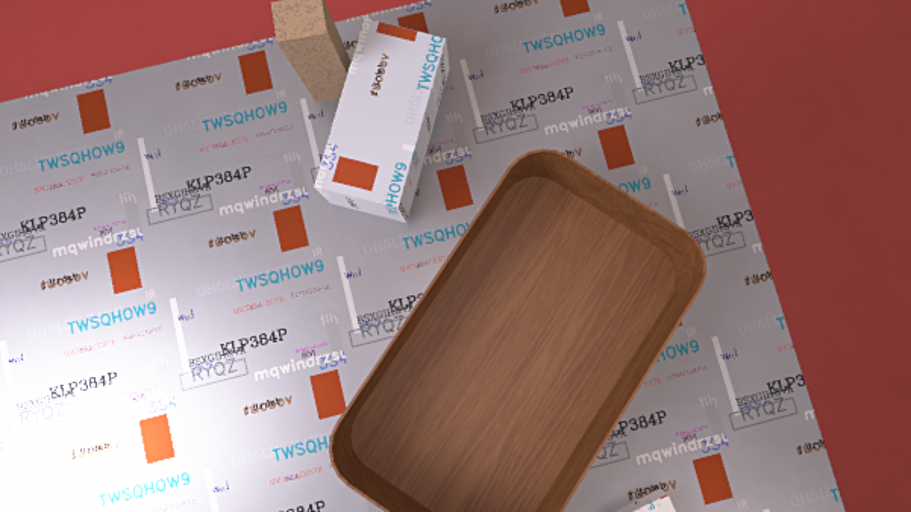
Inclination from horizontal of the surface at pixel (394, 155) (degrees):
0
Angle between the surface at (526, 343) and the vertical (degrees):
90
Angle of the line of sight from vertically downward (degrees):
9
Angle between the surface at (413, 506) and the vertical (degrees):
1
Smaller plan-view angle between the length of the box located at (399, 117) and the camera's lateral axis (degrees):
75
